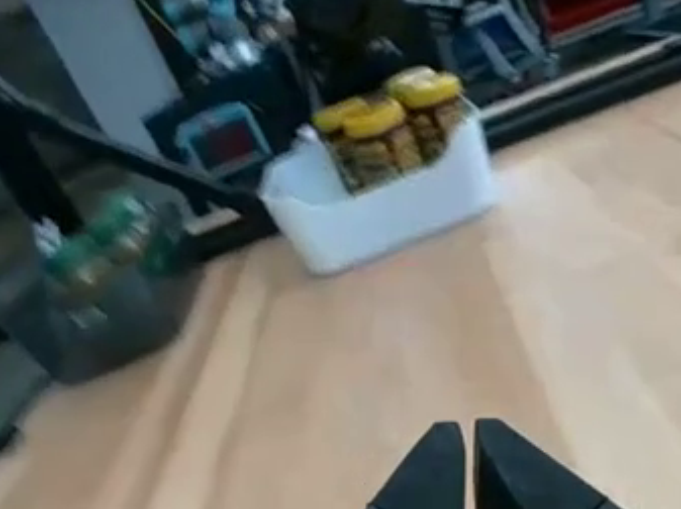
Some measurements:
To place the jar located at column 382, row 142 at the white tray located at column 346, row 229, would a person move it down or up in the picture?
down

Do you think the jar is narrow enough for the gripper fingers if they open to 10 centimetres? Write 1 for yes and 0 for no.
1

